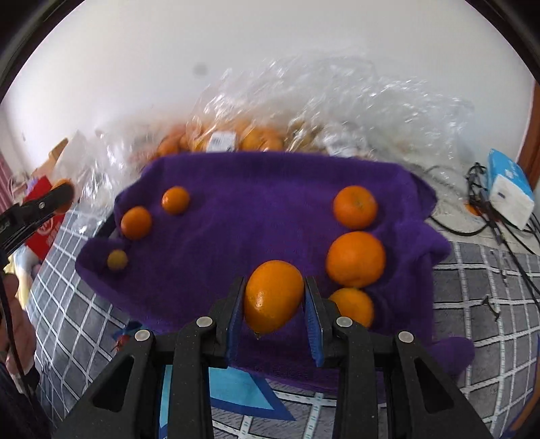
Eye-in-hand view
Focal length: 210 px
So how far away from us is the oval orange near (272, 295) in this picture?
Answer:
9.7 centimeters
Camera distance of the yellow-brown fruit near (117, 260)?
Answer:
16.9 centimeters
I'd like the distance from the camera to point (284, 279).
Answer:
10.3 centimeters
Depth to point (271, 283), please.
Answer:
10.1 centimeters
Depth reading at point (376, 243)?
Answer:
12.9 centimeters
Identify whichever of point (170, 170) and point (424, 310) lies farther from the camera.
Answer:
point (170, 170)
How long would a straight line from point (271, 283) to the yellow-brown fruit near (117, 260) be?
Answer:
17.6 centimeters
